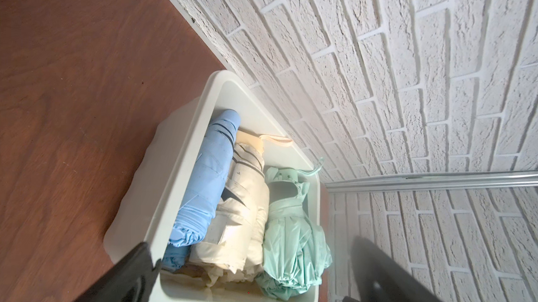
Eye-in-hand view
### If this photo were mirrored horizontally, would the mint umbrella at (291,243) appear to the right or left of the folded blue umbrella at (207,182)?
Left.

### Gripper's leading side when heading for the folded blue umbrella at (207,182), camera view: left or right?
Left.

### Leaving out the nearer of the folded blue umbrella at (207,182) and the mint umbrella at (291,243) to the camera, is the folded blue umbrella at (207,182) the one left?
No.

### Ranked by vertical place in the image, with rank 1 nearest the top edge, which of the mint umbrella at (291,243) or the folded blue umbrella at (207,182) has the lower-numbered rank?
The folded blue umbrella.

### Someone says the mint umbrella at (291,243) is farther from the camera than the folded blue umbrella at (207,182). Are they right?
Yes.

